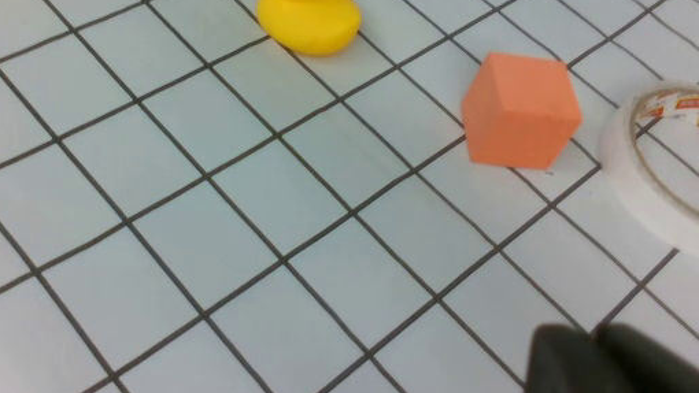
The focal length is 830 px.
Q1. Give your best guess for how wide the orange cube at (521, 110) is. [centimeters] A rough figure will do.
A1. 5 centimeters.

